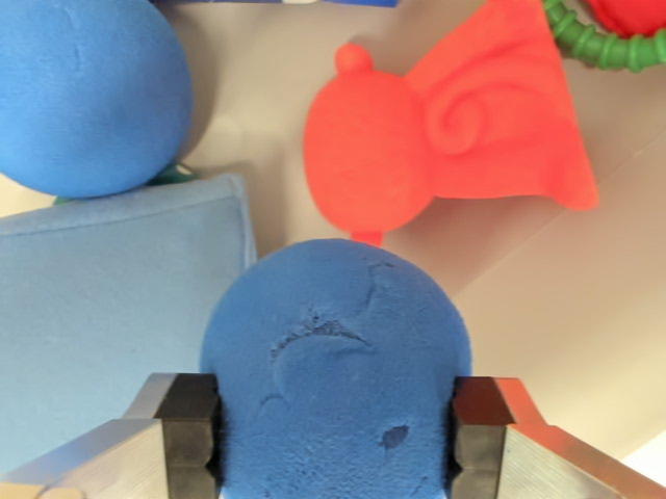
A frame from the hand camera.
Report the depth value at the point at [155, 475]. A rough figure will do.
89 mm
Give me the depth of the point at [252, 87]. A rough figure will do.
178 mm
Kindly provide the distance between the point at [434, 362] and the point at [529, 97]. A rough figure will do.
78 mm
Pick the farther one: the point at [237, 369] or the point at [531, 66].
the point at [531, 66]
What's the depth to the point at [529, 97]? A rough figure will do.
138 mm
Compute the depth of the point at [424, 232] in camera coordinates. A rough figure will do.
186 mm
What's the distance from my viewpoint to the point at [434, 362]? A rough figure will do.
100 mm
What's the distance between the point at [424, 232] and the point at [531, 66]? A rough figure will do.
68 mm
